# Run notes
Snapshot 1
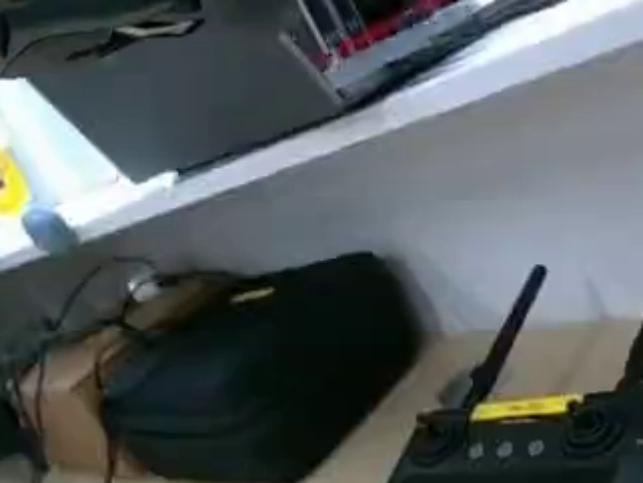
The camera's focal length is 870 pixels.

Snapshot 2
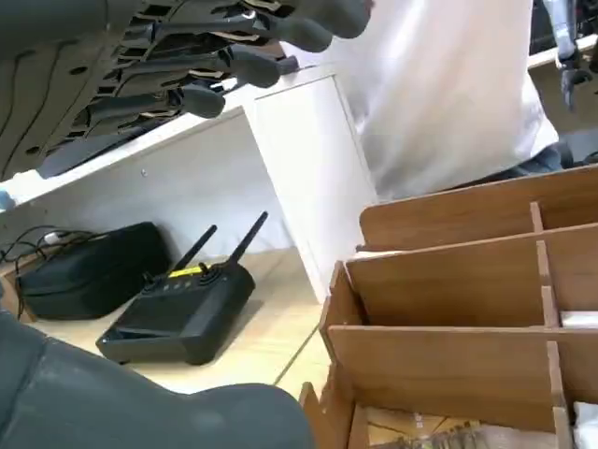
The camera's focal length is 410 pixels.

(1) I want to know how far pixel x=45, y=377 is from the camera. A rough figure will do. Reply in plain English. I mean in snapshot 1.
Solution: 88 cm.
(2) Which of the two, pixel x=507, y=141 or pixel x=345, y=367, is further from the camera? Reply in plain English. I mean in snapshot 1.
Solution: Pixel x=345, y=367.
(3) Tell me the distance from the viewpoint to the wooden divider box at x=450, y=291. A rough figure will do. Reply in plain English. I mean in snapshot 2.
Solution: It's about 22 cm away.
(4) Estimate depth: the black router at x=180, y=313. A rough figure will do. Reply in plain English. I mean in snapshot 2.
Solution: Looks like 44 cm.
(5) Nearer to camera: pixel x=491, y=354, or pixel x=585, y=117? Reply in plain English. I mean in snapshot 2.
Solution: Pixel x=491, y=354 is nearer.
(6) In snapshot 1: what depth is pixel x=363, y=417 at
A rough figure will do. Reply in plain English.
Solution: Looks like 70 cm.
